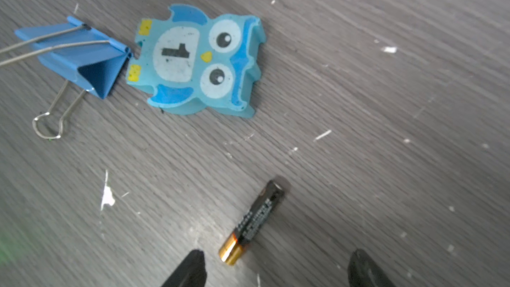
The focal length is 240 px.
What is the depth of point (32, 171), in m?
0.149
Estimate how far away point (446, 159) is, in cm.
12.0
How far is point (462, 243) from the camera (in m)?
0.113
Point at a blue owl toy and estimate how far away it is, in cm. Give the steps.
Position in the image: (195, 67)
Endpoints: (140, 53), (260, 72)
Apparent span = √((260 − 140)² + (72 − 53)²) = 121 px
True span ≈ 6.6 cm
Depth = focal length × true span ÷ apparent span = 240 × 6.6 ÷ 121 = 13.1 cm
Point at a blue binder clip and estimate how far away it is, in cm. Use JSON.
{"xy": [82, 54], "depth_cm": 13.3}
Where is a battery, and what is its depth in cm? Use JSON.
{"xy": [271, 196], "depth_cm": 12.0}
